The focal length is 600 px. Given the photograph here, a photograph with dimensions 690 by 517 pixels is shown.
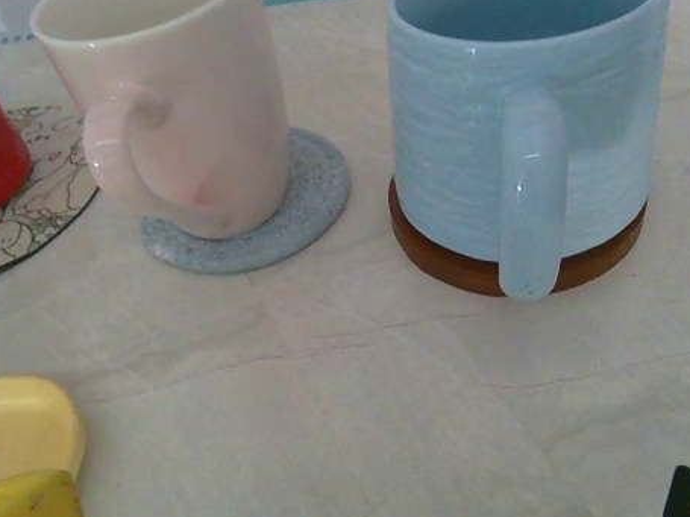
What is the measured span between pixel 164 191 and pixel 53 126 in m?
0.195

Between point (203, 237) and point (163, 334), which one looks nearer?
point (163, 334)

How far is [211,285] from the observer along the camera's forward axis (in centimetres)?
26.1

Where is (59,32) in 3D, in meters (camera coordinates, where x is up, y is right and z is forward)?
(0.082, -0.104, 0.221)

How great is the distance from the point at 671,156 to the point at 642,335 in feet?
0.350

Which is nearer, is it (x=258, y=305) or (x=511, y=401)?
(x=511, y=401)

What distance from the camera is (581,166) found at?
0.190 meters

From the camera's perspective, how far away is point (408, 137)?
0.213m

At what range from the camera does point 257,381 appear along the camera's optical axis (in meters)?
0.222

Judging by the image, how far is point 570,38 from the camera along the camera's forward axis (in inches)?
6.51

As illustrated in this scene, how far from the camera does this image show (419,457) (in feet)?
0.623

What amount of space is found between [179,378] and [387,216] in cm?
11.5

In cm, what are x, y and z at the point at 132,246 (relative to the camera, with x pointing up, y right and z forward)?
(0.6, -10.2, 29.0)

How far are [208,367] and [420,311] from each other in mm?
85

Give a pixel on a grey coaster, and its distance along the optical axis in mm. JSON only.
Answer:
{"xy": [304, 197], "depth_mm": 284}

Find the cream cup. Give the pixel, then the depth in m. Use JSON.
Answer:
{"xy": [182, 84], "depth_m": 0.203}

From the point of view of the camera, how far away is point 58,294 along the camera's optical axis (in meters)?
0.274

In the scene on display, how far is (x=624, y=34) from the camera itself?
0.169 meters

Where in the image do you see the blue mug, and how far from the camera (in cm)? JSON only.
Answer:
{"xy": [523, 91], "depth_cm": 17.1}

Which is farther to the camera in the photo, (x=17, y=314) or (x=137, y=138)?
(x=17, y=314)

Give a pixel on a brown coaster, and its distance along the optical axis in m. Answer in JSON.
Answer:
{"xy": [440, 261], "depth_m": 0.235}
